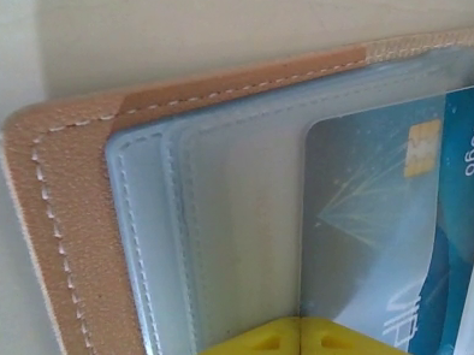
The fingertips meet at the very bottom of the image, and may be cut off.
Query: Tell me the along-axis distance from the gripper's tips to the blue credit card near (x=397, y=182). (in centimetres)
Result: approximately 1.2 cm
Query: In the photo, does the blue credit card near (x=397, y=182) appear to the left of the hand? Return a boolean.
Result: false
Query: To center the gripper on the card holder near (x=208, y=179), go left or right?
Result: left
